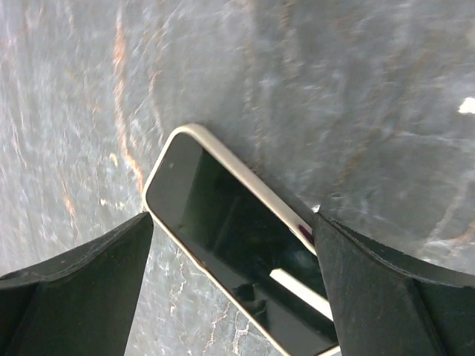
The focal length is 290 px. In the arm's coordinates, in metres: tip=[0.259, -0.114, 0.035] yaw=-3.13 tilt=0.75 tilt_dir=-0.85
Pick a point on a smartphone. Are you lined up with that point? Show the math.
Smartphone: pixel (237, 248)
Spot straight below the gripper: (247, 208)
Gap right in the picture ≈ -0.006 m
Gap up in the picture ≈ -0.028 m
Picture right, in the arm's axes = (cos(yaw), sin(yaw)) = (cos(-3.13), sin(-3.13)) = (-1.000, -0.012)
Picture up, in the arm's axes = (-sin(yaw), cos(yaw)) = (0.012, -1.000)
Move = gap right × picture right + gap up × picture up = -0.006 × (-1.000, -0.012) + (-0.028) × (0.012, -1.000) = (0.006, 0.028) m
Target = tip + move = (0.259, -0.114) + (0.006, 0.028) = (0.265, -0.086) m
Length of the move = √(0.006² + 0.028²) = 0.029 m
Lined up (within 0.02 m)? 0.029 ≥ 0.02, so no
